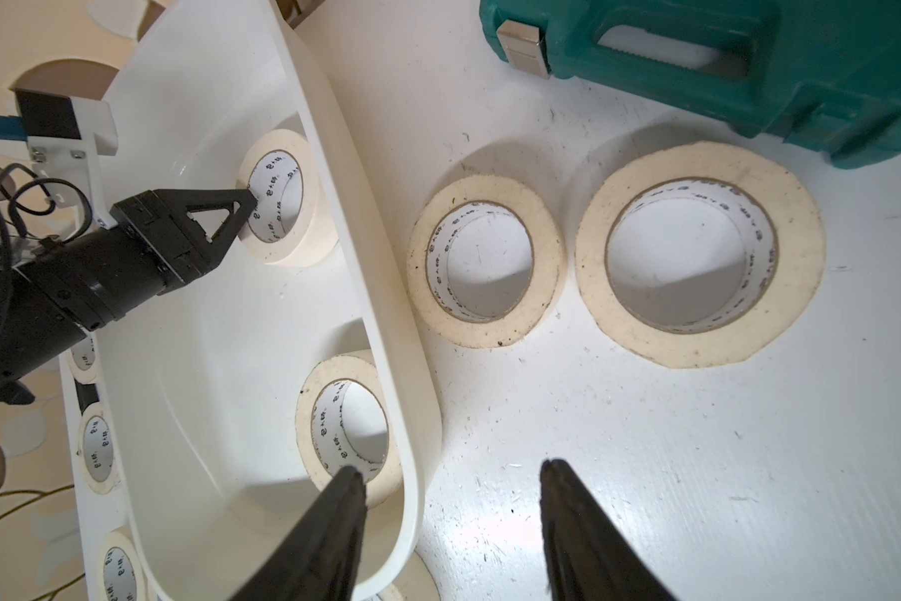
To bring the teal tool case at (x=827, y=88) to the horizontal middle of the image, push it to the left.
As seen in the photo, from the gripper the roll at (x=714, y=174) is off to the right.
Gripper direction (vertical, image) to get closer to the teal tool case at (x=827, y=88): up.
